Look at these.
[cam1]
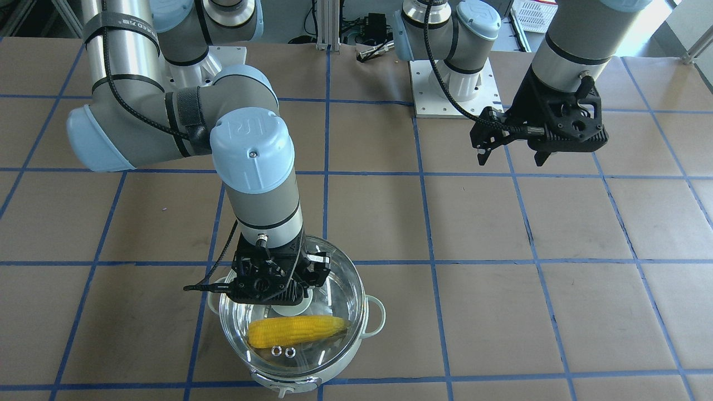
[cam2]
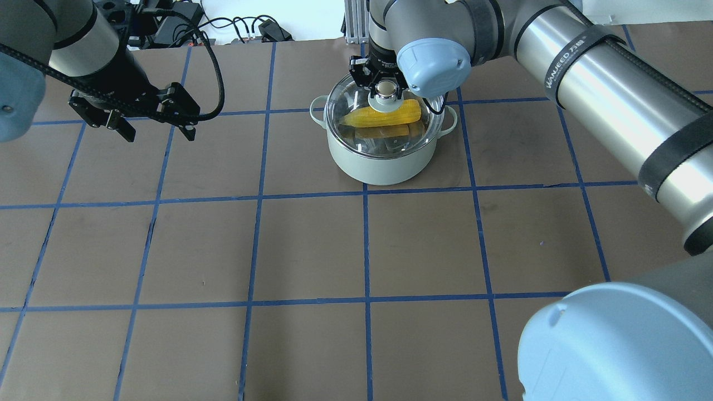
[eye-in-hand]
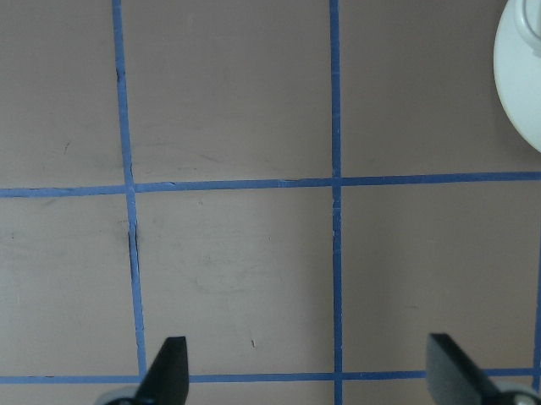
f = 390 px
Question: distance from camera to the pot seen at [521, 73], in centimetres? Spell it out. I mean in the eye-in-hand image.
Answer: Thirty-eight centimetres

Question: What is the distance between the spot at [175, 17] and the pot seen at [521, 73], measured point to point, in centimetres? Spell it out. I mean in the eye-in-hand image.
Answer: Thirty-six centimetres

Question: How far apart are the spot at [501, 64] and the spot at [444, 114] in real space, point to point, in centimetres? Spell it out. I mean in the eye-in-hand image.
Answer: Seven centimetres

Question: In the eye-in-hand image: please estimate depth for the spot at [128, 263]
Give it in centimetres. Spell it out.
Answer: Forty-seven centimetres

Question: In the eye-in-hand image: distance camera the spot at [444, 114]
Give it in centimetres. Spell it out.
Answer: Forty-three centimetres

